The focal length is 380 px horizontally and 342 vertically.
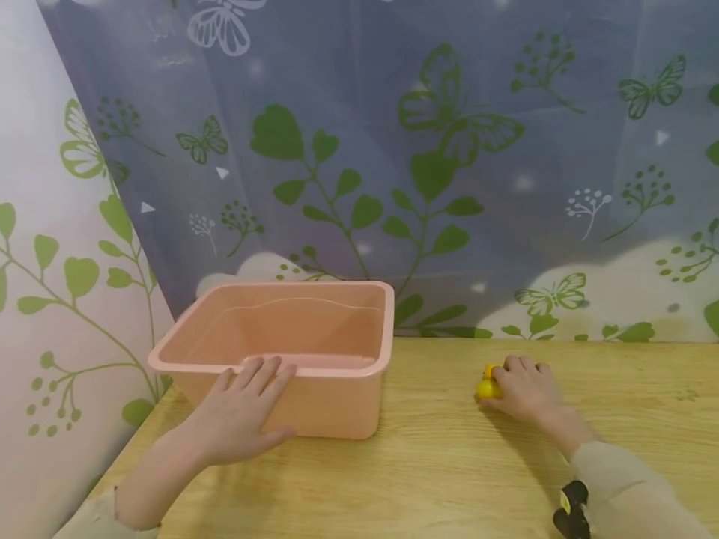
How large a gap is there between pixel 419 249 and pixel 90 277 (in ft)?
1.609

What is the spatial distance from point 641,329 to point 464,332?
292 millimetres

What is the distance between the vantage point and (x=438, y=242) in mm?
614

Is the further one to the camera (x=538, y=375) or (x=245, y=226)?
(x=245, y=226)

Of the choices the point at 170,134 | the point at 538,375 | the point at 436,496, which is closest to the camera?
the point at 436,496

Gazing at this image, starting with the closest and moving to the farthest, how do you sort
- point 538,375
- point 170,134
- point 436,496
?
1. point 436,496
2. point 538,375
3. point 170,134

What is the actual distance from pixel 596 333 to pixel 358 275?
43.6 centimetres

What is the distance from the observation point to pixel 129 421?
1.880 ft

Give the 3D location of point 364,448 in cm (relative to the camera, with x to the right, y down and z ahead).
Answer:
(0.6, 28.0, 53.1)

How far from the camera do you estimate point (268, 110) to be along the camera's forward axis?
1.706ft

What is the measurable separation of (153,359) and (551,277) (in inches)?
24.08

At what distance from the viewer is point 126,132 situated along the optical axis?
1.921 ft

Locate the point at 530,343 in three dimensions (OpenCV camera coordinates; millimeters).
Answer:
(309, 150, 695)

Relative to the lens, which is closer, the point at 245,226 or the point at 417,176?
the point at 417,176

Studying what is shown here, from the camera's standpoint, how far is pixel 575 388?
60.4cm

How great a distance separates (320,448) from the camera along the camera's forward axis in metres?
0.533

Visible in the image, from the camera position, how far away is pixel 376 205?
1.926 feet

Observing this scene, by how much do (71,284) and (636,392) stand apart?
2.735 ft

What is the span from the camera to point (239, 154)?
563 millimetres

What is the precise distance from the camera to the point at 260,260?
0.669 meters

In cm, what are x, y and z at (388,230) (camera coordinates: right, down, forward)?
(4.7, -7.0, 61.0)

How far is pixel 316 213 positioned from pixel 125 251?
0.987 ft
